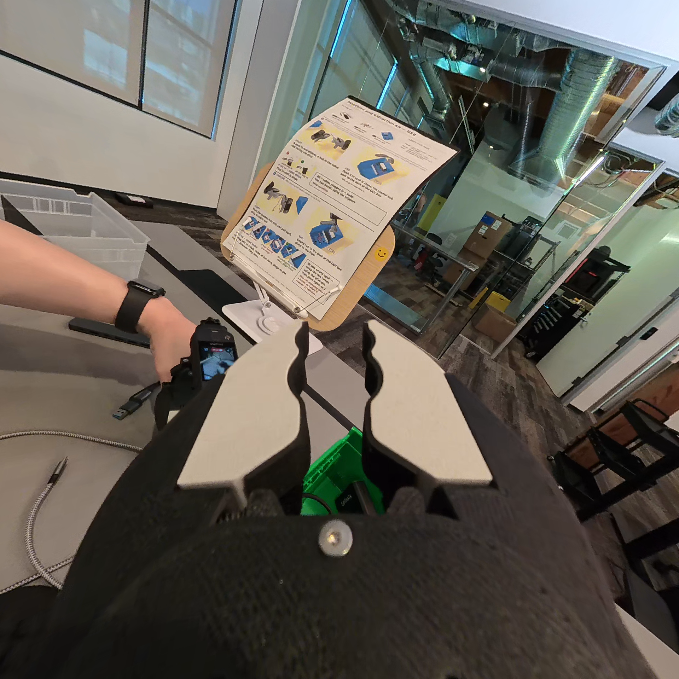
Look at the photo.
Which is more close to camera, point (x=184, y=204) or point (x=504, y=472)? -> Point (x=504, y=472), it seems.
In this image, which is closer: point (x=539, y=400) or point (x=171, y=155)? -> Point (x=171, y=155) is the nearer one.
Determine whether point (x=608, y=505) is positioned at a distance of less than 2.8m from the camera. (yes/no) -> yes
